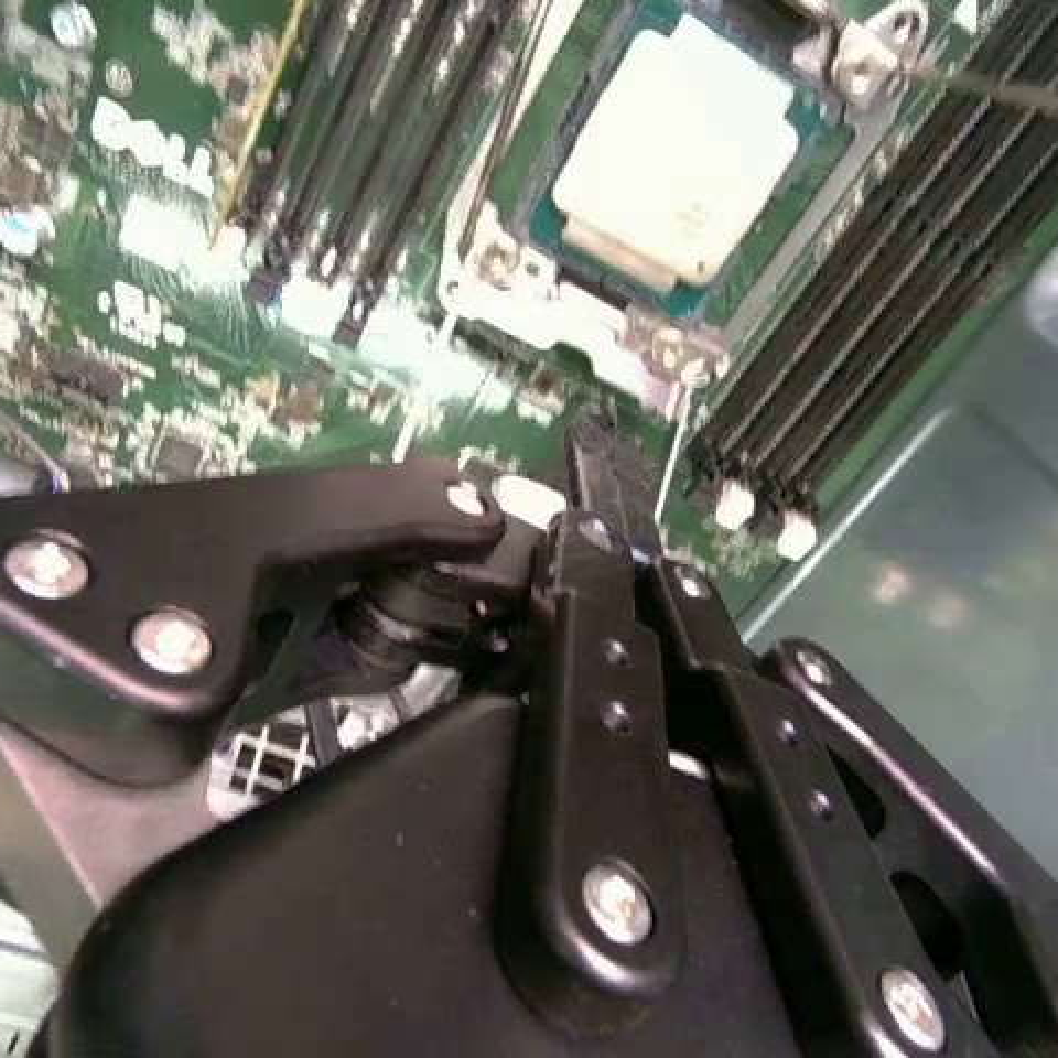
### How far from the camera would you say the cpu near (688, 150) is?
18 centimeters

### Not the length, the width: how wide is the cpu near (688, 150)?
4 centimeters

